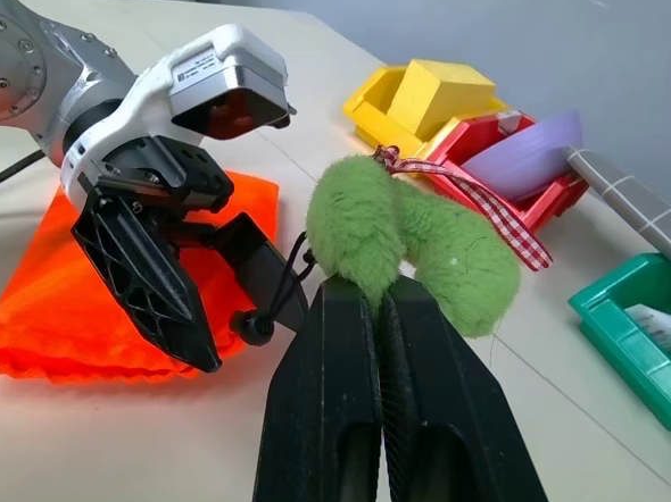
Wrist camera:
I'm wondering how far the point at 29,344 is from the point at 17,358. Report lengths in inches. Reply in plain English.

The segment joining the point at 17,358 and the point at 29,344 has a length of 0.4 in.

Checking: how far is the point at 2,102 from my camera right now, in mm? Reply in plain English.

The point at 2,102 has a depth from the camera of 188 mm.

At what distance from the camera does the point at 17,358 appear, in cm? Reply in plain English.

From where the picture was taken, the point at 17,358 is about 19.2 cm away.

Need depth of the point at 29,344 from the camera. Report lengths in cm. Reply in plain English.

The point at 29,344 appears at a camera distance of 19.0 cm.

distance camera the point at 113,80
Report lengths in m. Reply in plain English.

The z-distance from the camera to the point at 113,80 is 0.211 m.

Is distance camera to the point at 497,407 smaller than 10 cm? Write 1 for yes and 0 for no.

1

